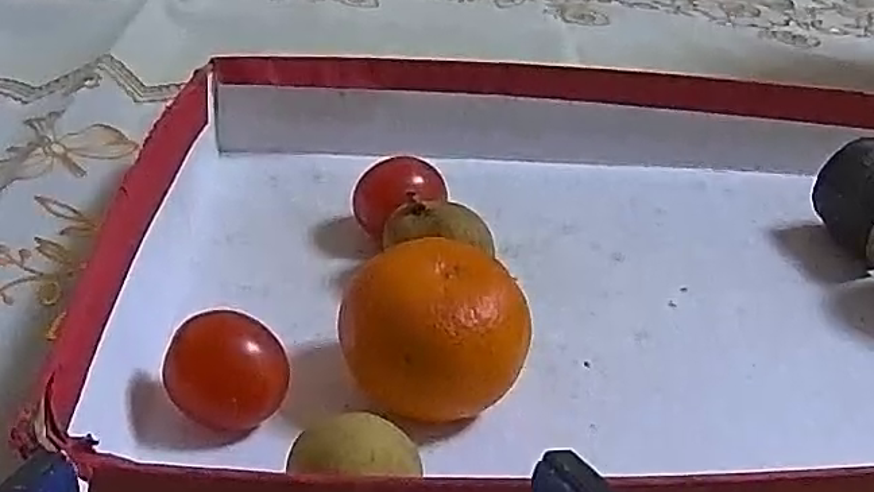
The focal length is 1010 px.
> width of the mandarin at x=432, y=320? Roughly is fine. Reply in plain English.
The width of the mandarin at x=432, y=320 is 4 centimetres.
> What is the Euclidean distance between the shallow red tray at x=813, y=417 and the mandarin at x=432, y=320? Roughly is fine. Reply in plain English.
The shallow red tray at x=813, y=417 and the mandarin at x=432, y=320 sit about 11 centimetres from each other.
